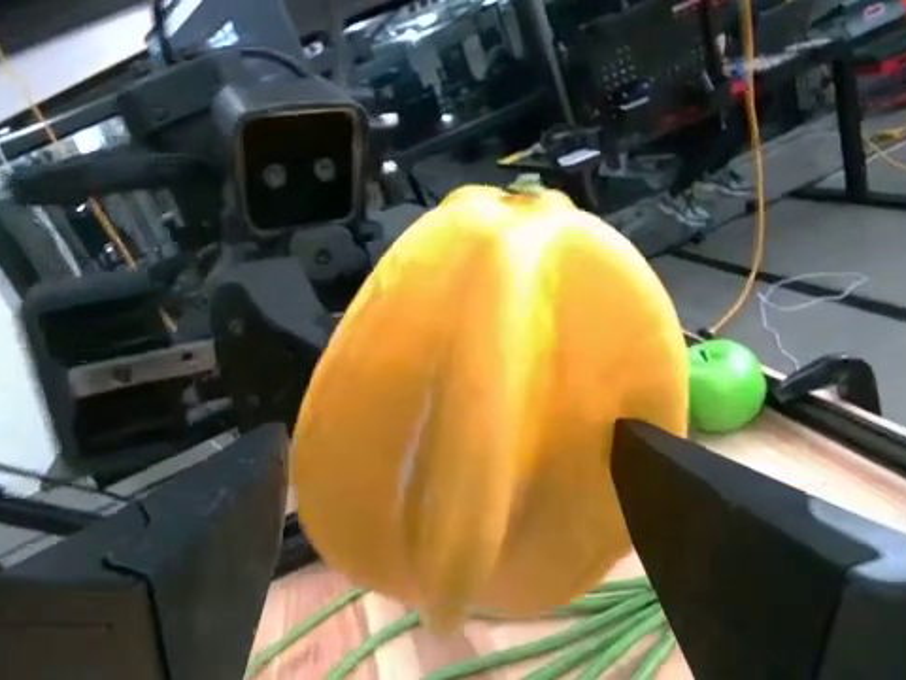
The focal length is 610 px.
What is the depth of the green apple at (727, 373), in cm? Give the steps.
True span ≈ 8.0 cm
Edges: (727, 340), (727, 431)
Span in pixels = 431 - 340 = 91 px
Distance from the camera = focal length × true span / span in pixels = 610 × 8.0 / 91 = 53.6 cm
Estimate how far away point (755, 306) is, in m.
2.424
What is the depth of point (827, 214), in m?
2.934
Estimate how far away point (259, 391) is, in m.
0.188
